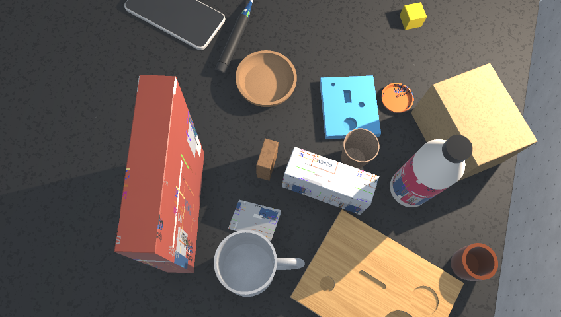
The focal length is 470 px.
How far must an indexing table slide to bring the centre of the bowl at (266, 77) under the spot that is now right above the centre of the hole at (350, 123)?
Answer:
Approximately 15cm
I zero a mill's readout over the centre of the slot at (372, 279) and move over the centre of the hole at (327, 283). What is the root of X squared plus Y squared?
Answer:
Approximately 6cm
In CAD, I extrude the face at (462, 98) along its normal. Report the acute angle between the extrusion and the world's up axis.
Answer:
Approximately 0 degrees
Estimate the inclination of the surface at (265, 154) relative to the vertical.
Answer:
Approximately 90 degrees
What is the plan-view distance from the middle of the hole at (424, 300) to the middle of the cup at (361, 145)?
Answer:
Approximately 22cm
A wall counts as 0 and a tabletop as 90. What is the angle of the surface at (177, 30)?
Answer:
Approximately 89 degrees
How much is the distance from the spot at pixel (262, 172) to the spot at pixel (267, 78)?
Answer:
Approximately 17cm
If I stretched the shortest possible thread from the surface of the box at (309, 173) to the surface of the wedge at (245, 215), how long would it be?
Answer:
Approximately 4cm
